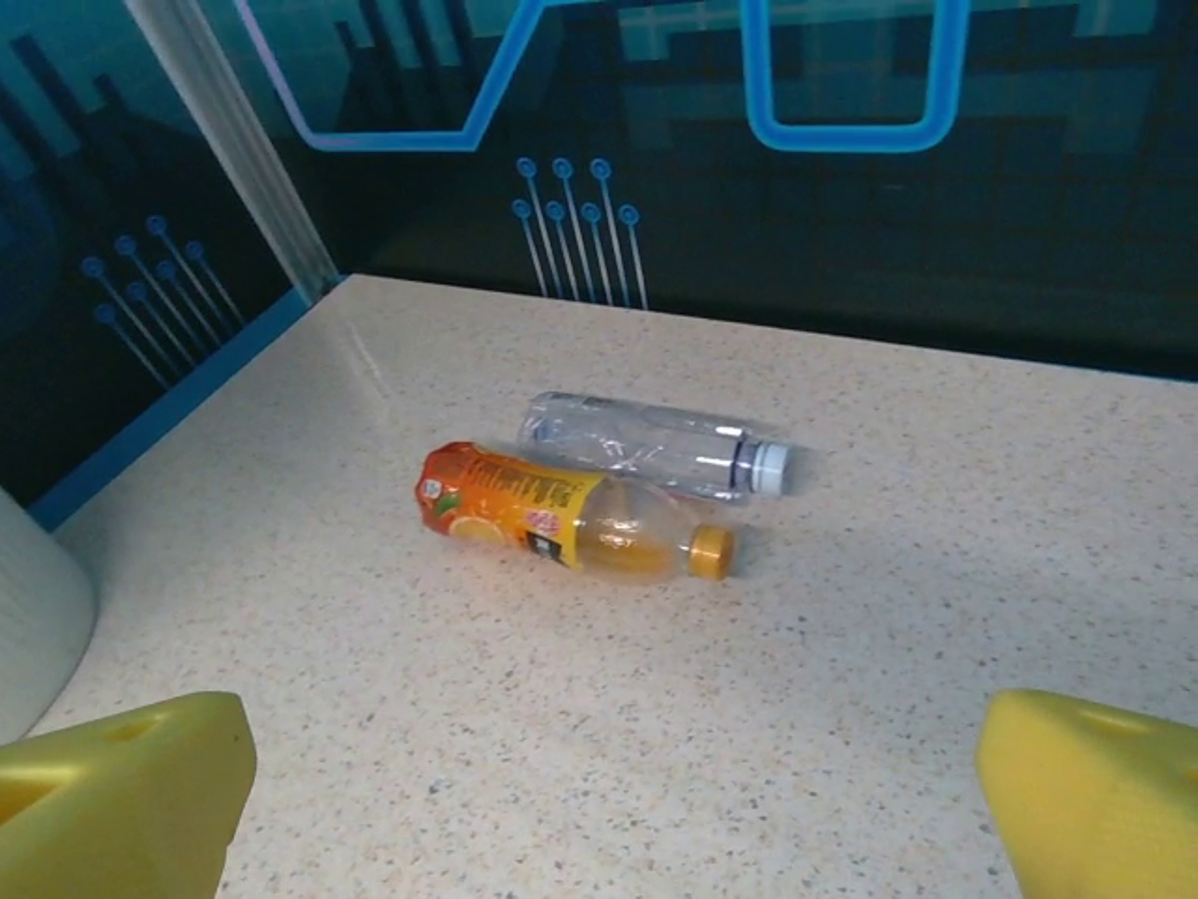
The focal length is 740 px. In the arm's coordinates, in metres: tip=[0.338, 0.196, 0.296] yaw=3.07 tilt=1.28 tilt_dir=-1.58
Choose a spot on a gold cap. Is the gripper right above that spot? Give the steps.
Gold cap: pixel (714, 544)
Going straight down, the gripper lands: below the picture
Offset right in the picture ~ 0.012 m
Offset up in the picture ~ 0.219 m
Picture right, in the arm's axes = (cos(yaw), sin(yaw)) = (cos(3.07), sin(3.07)) = (-0.997, 0.072)
Picture up, in the arm's axes = (-sin(yaw), cos(yaw)) = (-0.072, -0.997)
Move = offset right * picture right + offset up * picture up = 0.012 * (-0.997, 0.072) + 0.219 * (-0.072, -0.997) = (-0.028, -0.217) m
Target = tip + move = (0.338, 0.196) + (-0.028, -0.217) = (0.310, -0.021) m
Length of the move = sqrt((-0.028)**2 + (-0.217)**2) = 0.219 m
Lined up (within 0.02 m)? 0.219 >= 0.02, so no
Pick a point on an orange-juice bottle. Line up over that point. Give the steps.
Orange-juice bottle: pixel (605, 525)
Going straight down, the gripper lands: below the picture
Offset right in the picture ~ -0.047 m
Offset up in the picture ~ 0.237 m
Picture right, in the arm's axes = (cos(yaw), sin(yaw)) = (cos(3.07), sin(3.07)) = (-0.997, 0.072)
Picture up, in the arm's axes = (-sin(yaw), cos(yaw)) = (-0.072, -0.997)
Move = offset right * picture right + offset up * picture up = -0.047 * (-0.997, 0.072) + 0.237 * (-0.072, -0.997) = (0.030, -0.240) m
Target = tip + move = (0.338, 0.196) + (0.030, -0.240) = (0.368, -0.044) m
Length of the move = sqrt(0.030**2 + (-0.240)**2) = 0.242 m
Lined up before the move (within 0.02 m)? 0.242 >= 0.02, so no
